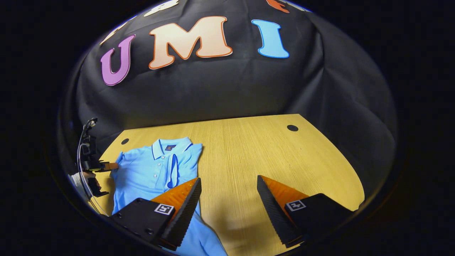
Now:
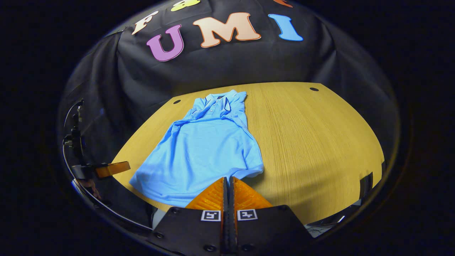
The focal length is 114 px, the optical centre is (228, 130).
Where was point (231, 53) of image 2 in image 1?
[187, 76]
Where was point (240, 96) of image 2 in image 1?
[193, 153]
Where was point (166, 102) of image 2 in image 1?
[115, 139]
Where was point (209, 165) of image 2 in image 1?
hidden
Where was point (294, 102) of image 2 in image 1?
[270, 162]
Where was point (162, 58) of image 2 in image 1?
[109, 81]
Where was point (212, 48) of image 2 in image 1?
[163, 70]
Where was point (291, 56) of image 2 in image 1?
[270, 80]
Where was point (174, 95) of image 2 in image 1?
[124, 128]
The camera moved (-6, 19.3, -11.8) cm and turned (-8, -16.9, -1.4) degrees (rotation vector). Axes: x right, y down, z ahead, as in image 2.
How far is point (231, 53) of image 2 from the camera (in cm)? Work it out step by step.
In image 1: (187, 76)
Lens distortion: too large to triangulate
Estimated depth ≈ 50.5 cm
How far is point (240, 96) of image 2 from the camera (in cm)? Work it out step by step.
In image 1: (193, 153)
Lens distortion: too large to triangulate
Estimated depth ≈ 46.9 cm
